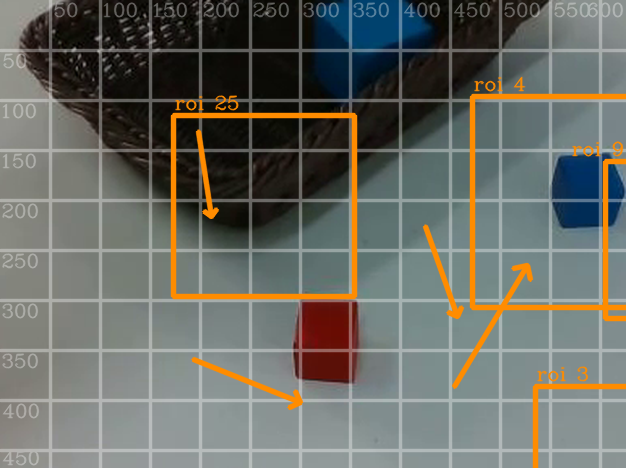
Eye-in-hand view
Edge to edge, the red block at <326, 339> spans 3 cm.
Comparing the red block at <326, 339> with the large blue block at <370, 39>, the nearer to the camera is the red block.
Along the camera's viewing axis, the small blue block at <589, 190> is 53 cm out.
